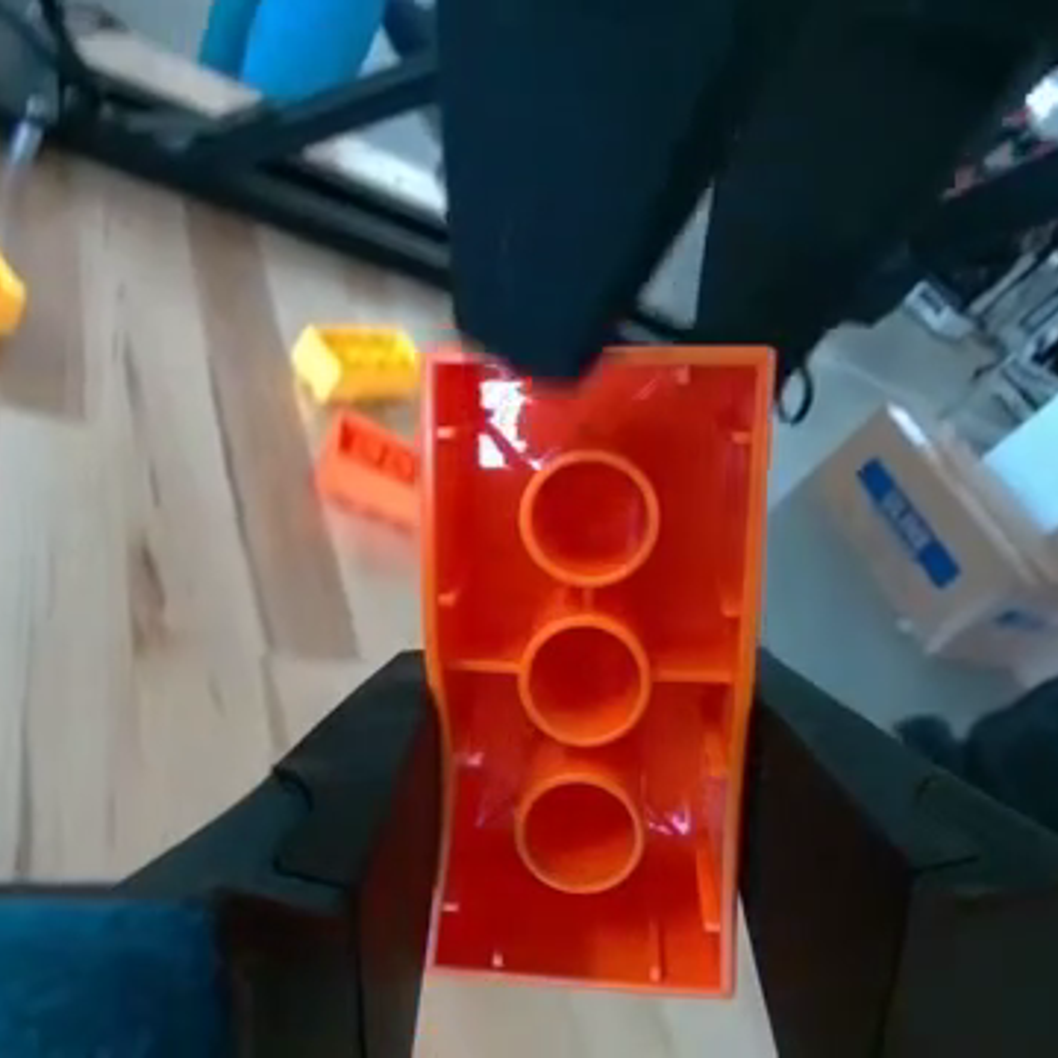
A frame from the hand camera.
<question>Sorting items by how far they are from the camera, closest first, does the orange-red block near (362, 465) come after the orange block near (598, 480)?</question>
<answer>Yes.</answer>
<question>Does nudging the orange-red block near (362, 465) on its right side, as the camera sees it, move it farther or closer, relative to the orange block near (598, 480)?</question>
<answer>Farther.</answer>
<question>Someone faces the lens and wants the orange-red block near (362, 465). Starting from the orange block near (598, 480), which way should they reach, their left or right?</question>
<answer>Right.</answer>
